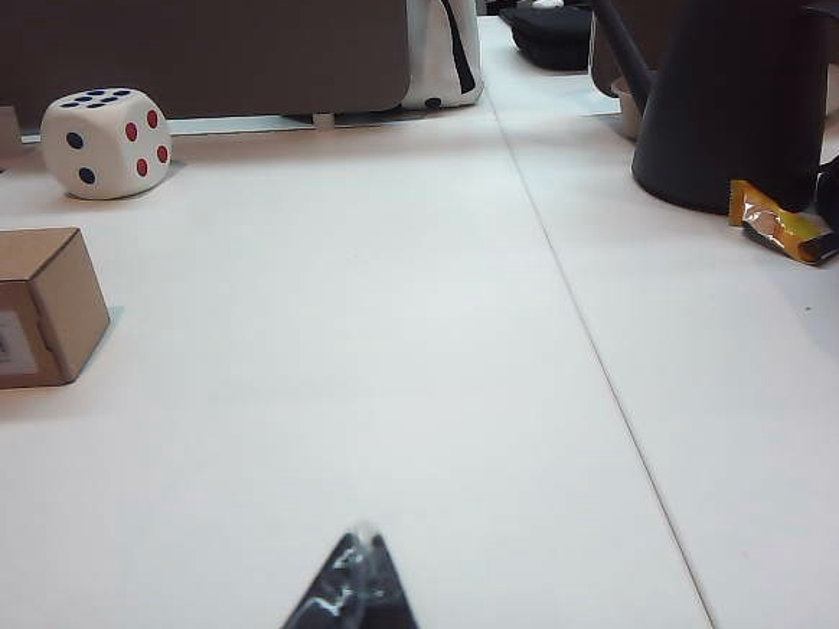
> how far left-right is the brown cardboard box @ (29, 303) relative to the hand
Left: 198 millimeters
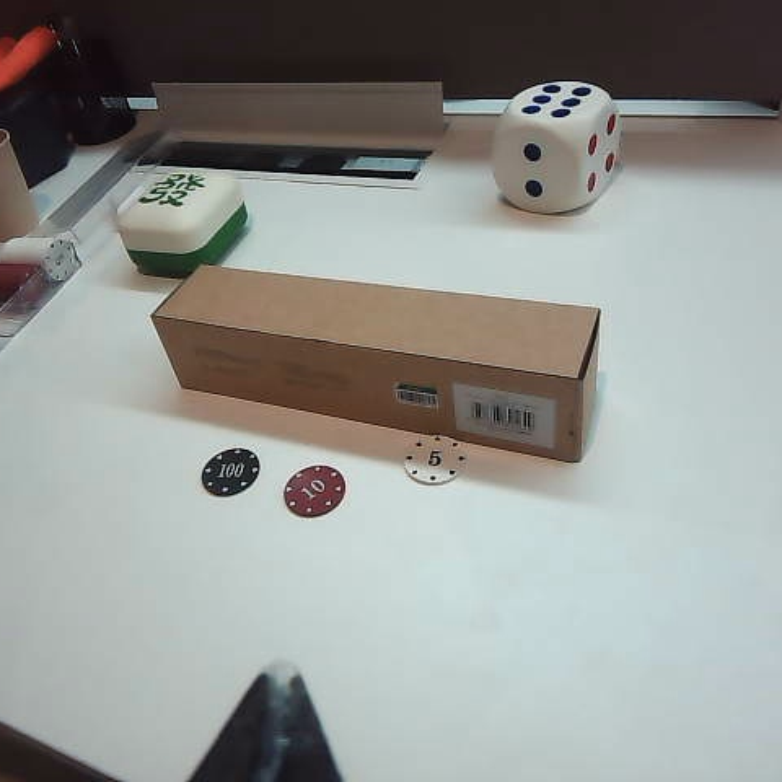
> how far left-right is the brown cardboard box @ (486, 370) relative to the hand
Right: 81 millimeters
